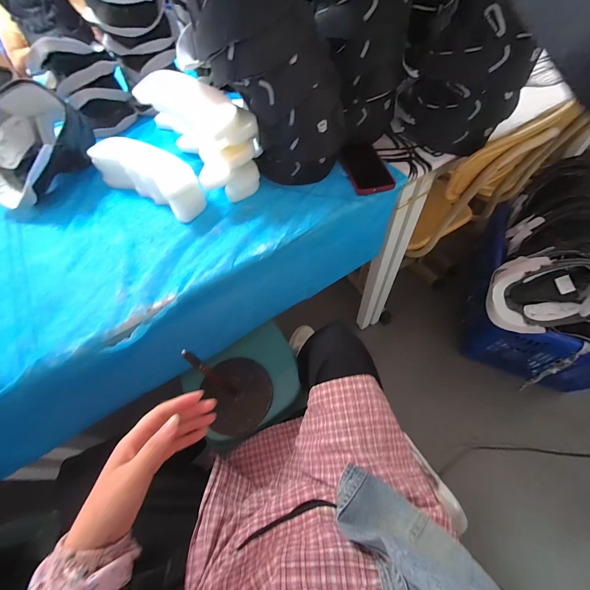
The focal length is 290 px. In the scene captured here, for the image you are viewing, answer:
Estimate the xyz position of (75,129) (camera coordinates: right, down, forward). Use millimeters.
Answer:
(-458, -345, 599)

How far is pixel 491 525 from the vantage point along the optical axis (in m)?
0.785

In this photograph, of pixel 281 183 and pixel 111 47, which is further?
pixel 111 47

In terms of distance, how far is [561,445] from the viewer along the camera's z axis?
0.819m

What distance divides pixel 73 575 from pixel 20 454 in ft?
1.550

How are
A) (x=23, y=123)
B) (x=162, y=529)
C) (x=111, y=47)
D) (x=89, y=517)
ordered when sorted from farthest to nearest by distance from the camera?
(x=111, y=47) > (x=23, y=123) > (x=162, y=529) > (x=89, y=517)

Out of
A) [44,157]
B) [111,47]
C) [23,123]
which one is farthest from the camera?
[111,47]

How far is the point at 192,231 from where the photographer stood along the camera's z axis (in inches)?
20.64

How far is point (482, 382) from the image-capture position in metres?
1.022

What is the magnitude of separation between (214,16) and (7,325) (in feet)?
1.776

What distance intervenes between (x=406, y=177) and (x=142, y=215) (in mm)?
529

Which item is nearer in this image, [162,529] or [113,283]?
[162,529]

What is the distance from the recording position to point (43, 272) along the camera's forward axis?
51.5 cm

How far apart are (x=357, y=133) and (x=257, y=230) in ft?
1.019

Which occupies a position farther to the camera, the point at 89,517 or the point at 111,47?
the point at 111,47

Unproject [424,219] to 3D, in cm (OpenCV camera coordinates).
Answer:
(39.2, -23.0, 87.0)

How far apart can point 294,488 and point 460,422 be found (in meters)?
0.823

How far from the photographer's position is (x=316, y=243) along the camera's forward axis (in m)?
0.563

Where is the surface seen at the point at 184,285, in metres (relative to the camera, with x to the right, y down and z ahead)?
(-0.183, -0.016, 0.474)

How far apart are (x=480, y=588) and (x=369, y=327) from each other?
903 millimetres

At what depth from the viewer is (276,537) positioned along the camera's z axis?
37.8 cm

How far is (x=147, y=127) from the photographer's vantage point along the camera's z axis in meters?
0.723

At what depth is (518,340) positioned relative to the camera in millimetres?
858
